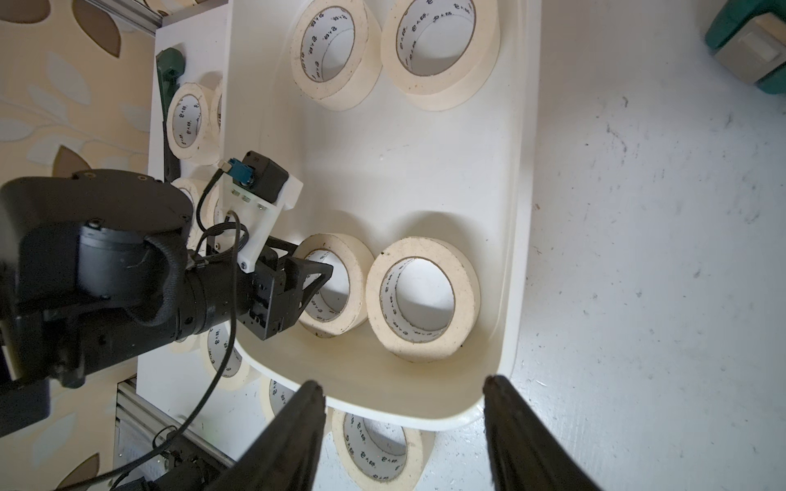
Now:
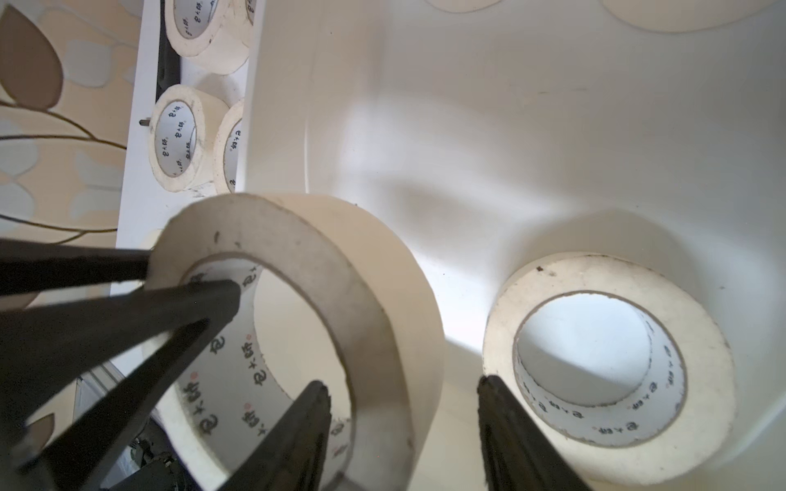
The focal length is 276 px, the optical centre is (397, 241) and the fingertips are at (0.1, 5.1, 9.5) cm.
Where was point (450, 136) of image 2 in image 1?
[348, 180]
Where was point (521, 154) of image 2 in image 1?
[384, 183]
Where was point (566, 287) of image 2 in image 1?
[395, 259]
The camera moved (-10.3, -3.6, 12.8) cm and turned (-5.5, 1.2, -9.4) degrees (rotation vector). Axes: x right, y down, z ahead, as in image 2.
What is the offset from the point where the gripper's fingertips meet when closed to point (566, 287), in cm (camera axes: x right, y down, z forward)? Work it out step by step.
In image 1: (395, 259)
Lens distortion: small
With the camera's turn undone = (395, 259) rotated by (5.5, -1.2, 9.4) degrees = (389, 232)
Disparity in x = 389 − 566 = -177 px
Pixels from centre = 389 − 397 = -8 px
Depth = (focal length × move right − pixels from centre × move ahead) ÷ disparity = (276 × (-10.3) − (-8) × 12.8) ÷ (-177) = (-2842.8 − (-102.4)) ÷ (-177) = -2740.4 ÷ (-177) = 15.5 cm
Right of the camera ≈ 9.5 cm
Down from the camera ≈ 2.4 cm
Offset = (right, down, depth) − fingertips = (9.5, 2.4, 15.5) − (0.1, 5.1, 9.5) = (9.4, -2.7, 6.0) cm
Would closing now pinch that exact spot? no
